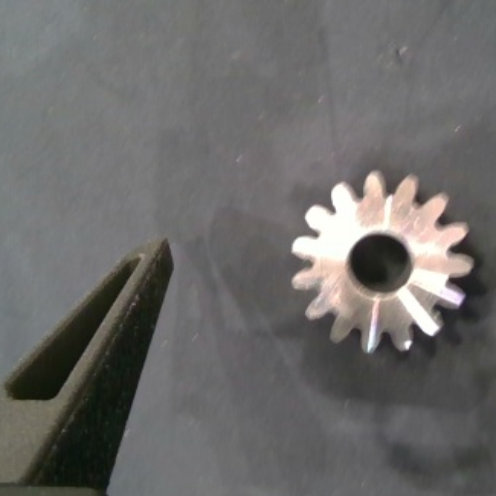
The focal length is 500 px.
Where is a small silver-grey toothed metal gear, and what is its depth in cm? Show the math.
Position in the image: (386, 292)
Edges: (312, 261), (472, 261)
Size in the image = 472 − 312 = 160 px
True size ≈ 3.8 cm
Depth = focal length × true size / size in the image = 500 × 3.8 / 160 = 11.9 cm
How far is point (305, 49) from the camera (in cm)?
13.5
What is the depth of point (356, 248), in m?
0.128
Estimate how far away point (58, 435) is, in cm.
7.0
